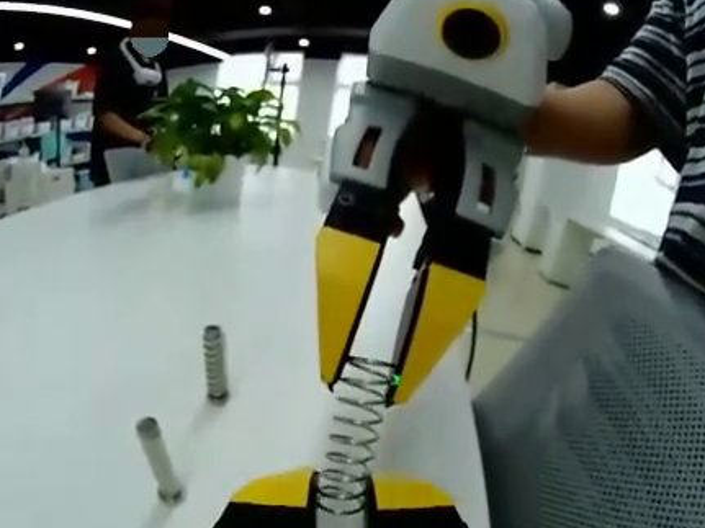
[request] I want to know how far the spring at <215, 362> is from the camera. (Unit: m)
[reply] It's about 0.206 m away.
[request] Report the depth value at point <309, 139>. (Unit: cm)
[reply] It's about 453.9 cm away.
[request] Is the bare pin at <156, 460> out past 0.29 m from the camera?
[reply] No
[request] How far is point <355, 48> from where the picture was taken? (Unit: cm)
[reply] Point <355, 48> sits about 411.2 cm away.
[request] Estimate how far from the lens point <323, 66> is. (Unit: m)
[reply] 4.233 m from the camera.
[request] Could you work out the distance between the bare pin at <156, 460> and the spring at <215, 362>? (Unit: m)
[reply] Roughly 0.086 m.
